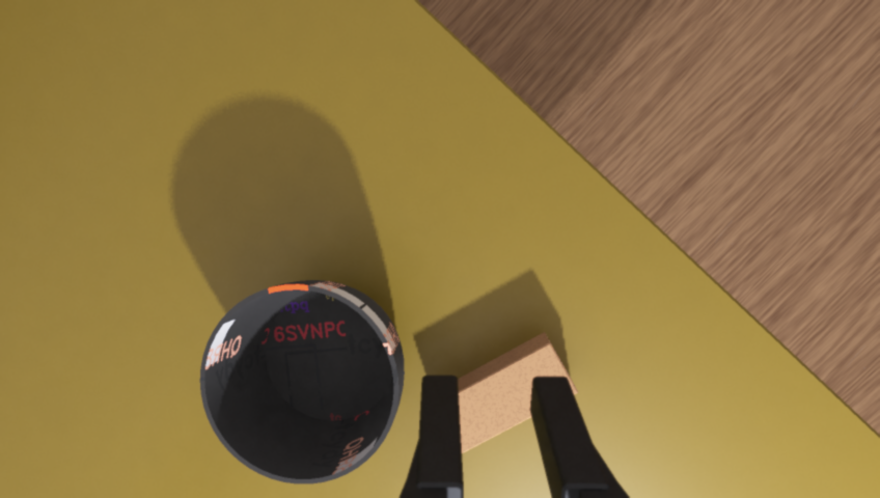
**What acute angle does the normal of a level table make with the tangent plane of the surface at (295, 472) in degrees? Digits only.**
1

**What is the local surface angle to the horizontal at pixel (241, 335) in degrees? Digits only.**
82

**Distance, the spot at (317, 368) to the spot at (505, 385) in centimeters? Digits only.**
12.5

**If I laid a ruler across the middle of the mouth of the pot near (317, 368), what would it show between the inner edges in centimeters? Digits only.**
10.5

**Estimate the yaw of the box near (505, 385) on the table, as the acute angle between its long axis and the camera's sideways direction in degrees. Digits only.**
30

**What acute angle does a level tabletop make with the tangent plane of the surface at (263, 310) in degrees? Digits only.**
79

